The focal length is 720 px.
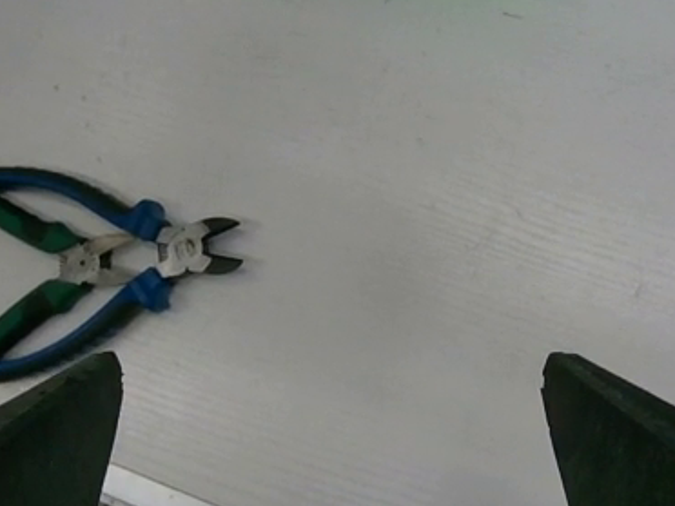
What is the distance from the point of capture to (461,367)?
1.078 ft

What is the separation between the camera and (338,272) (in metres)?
0.344

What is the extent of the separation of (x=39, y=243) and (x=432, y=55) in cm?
21.7

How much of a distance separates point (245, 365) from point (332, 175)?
102 millimetres

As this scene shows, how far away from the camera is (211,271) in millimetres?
341

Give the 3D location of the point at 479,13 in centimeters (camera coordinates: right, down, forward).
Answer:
(7.0, -11.8, 35.2)

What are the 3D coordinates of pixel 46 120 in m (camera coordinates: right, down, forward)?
(-0.156, -0.071, 0.381)

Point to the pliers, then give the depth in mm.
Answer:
[111,260], 359 mm

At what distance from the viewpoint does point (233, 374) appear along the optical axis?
0.345 metres

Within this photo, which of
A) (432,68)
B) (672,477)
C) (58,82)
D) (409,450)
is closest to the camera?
(672,477)

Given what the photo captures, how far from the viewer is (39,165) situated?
378 millimetres

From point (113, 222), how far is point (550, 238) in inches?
8.20

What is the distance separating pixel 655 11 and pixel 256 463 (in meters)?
0.286

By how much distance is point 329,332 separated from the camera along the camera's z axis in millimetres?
340

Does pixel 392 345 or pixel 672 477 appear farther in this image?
pixel 392 345

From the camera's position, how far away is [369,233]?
1.130ft

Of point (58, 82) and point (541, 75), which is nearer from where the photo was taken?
point (541, 75)

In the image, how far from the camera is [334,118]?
1.167ft
